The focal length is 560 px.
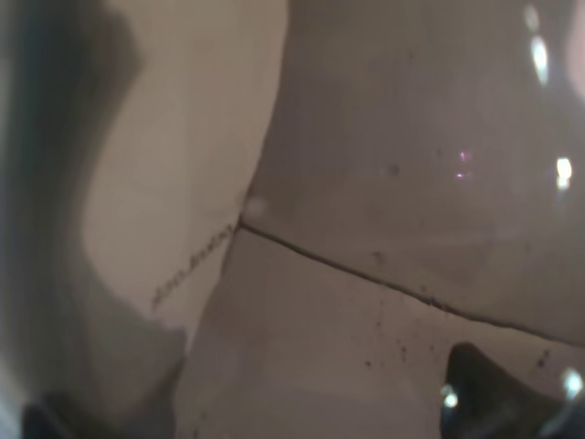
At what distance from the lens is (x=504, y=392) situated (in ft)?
0.333
